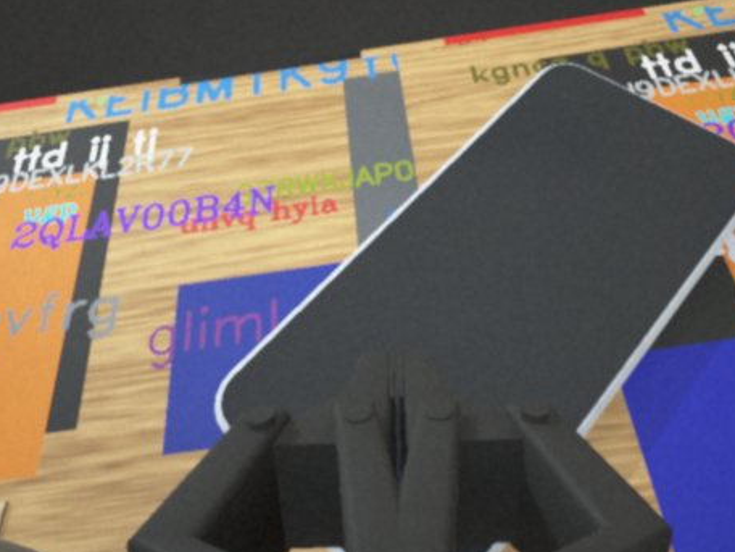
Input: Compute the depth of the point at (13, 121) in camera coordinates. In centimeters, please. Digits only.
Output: 19.7
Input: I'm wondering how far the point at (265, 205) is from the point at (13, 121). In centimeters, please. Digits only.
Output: 10.5
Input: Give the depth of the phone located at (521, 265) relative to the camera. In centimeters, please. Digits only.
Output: 13.7
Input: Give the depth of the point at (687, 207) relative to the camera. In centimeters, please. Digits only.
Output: 13.7
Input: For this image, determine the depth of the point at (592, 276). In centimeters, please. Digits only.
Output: 13.3
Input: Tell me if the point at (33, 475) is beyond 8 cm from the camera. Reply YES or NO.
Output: YES
